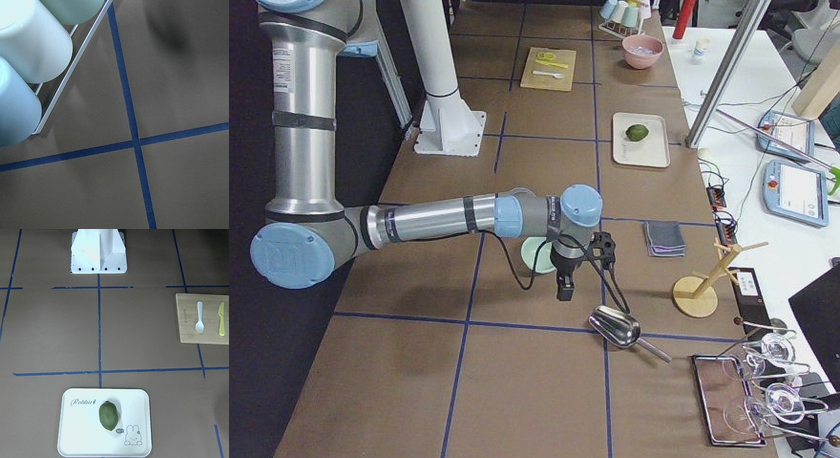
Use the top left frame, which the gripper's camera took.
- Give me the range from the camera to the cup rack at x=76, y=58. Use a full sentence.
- The depth of the cup rack at x=76, y=58 is 0.372 metres.
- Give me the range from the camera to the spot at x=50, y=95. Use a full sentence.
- The depth of the spot at x=50, y=95 is 0.381 metres.
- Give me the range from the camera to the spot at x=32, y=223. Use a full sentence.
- The depth of the spot at x=32, y=223 is 0.382 metres.
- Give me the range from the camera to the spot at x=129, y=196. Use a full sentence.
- The depth of the spot at x=129, y=196 is 0.363 metres.
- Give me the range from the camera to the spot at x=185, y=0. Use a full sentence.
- The depth of the spot at x=185, y=0 is 0.358 metres.
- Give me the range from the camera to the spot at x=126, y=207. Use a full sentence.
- The depth of the spot at x=126, y=207 is 0.363 metres.
